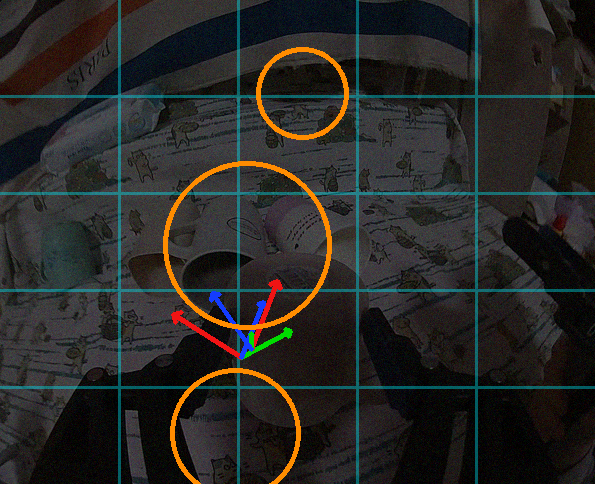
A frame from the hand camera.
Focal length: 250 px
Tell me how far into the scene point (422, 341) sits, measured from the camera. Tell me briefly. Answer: That's 0.202 m.
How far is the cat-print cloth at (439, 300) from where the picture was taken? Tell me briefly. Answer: About 0.237 m.
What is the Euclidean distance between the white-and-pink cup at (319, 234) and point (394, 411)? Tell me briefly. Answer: approx 0.161 m
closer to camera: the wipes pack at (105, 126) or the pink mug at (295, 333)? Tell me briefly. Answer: I'd say the pink mug.
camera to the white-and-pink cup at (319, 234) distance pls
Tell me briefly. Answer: Its depth is about 0.217 m.
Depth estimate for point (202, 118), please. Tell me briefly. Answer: The camera is 0.309 m from point (202, 118).
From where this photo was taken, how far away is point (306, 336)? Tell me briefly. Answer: The camera is 0.101 m from point (306, 336).
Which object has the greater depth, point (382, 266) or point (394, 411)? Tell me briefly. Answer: Point (382, 266), by depth.
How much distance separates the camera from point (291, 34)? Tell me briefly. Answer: Depth: 0.248 m.
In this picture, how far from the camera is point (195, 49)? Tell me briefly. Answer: Maybe 0.272 m.
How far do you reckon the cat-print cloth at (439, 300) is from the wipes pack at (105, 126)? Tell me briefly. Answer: It comes to 0.463 m.
